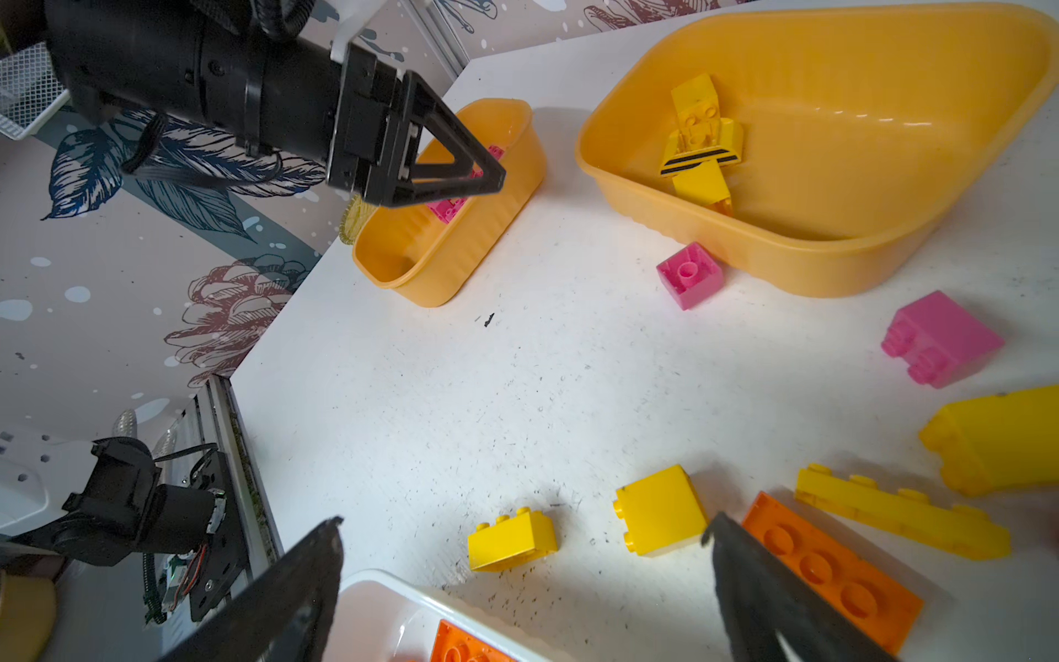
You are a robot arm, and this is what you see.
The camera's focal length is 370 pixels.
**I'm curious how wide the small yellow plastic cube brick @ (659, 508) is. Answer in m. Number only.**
0.04

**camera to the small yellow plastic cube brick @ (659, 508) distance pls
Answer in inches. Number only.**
8

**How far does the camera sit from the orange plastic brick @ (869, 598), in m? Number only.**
0.16

